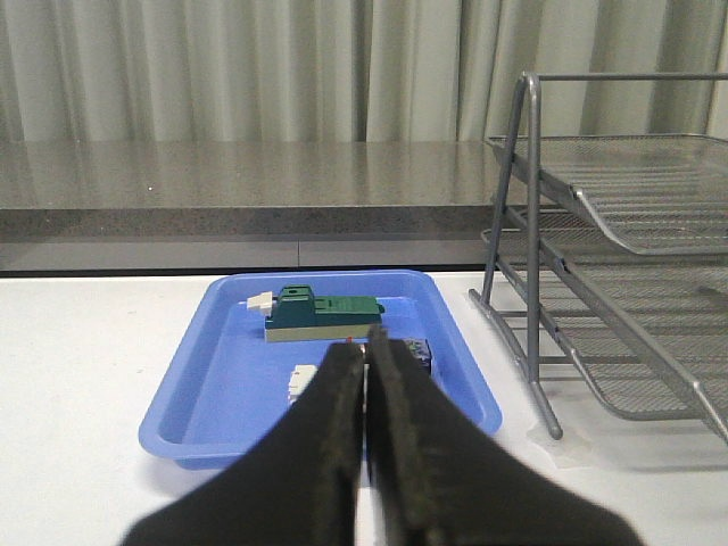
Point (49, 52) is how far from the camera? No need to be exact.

Its depth is about 124 cm.

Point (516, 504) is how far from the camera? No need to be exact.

Its depth is about 6 cm.

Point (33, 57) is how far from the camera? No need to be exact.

Its depth is about 123 cm.

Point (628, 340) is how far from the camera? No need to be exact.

Its depth is about 33 cm.

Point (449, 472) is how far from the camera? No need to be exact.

Its depth is about 7 cm.

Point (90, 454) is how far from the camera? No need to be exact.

Its depth is about 42 cm.

